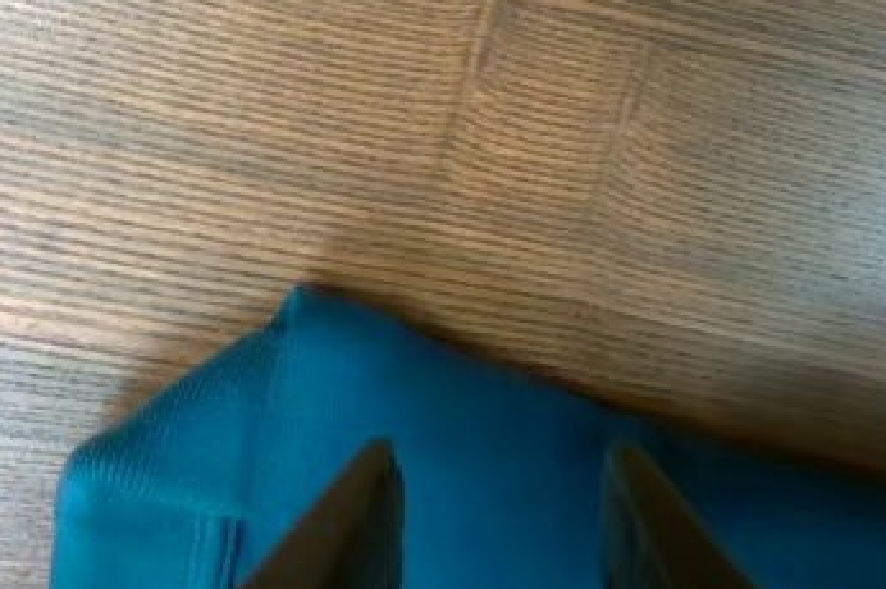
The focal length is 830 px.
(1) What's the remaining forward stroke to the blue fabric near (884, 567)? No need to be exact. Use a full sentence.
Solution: Along the tool axis, the blue fabric near (884, 567) sits beyond the tool tip by 6 cm.
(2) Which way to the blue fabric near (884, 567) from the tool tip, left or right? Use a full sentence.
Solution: With the gripper as reference, the blue fabric near (884, 567) sits to the right.
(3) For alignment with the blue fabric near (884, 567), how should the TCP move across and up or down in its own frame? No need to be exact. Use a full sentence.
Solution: It's 9 cm right and 9 cm down in the gripper's frame.
